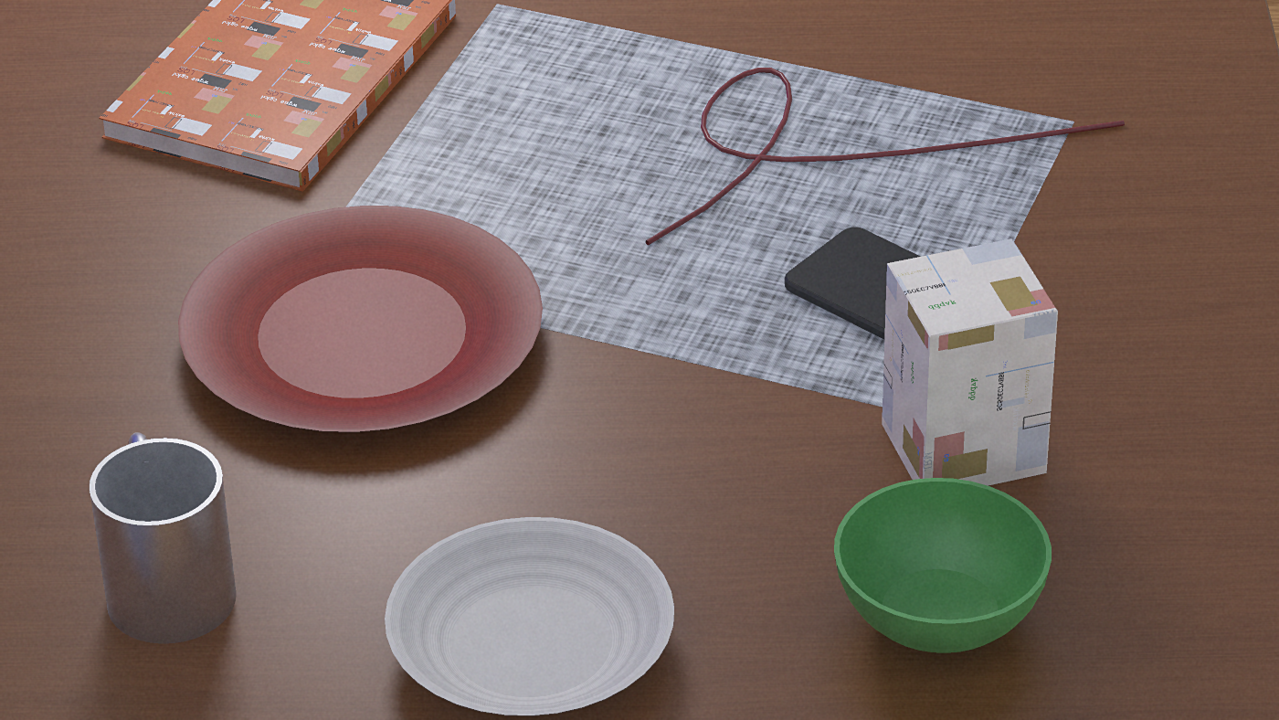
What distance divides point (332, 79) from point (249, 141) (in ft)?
0.277

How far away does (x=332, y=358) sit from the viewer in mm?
2214

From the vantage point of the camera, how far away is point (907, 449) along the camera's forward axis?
212.1 centimetres

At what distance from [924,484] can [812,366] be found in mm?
179

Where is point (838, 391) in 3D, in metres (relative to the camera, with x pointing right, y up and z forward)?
(0.119, -0.019, 2.188)

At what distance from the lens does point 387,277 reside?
2.275 meters

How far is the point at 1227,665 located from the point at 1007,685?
122mm

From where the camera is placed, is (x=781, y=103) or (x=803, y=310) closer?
(x=803, y=310)

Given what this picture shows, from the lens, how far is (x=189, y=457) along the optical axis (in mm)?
2029

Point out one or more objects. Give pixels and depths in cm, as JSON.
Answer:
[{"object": "box", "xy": [968, 365], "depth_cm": 205.6}, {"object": "plate", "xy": [360, 318], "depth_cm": 224.4}]

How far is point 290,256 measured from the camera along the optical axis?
7.487 feet

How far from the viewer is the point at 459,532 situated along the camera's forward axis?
205.9 cm

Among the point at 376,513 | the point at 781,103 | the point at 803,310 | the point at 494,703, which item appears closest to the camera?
the point at 494,703

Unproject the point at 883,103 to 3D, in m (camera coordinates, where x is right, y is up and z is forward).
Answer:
(0.161, 0.169, 2.418)

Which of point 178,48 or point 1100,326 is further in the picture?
point 178,48

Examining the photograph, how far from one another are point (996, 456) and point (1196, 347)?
0.182m

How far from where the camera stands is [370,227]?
2.300 m

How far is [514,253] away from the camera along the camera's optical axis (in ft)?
7.445
